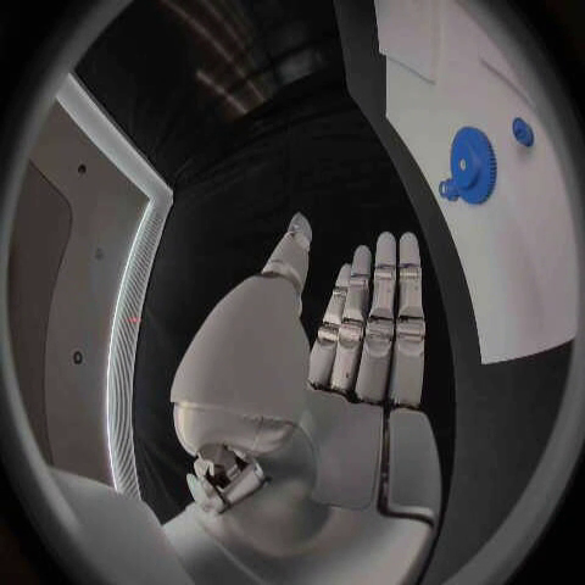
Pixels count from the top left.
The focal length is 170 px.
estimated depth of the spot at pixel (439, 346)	385 mm
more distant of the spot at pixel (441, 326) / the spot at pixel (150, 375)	the spot at pixel (150, 375)
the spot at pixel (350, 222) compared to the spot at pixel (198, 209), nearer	the spot at pixel (350, 222)
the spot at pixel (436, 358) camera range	378 mm
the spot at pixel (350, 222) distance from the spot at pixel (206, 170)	1369 mm
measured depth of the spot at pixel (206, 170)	1251 mm
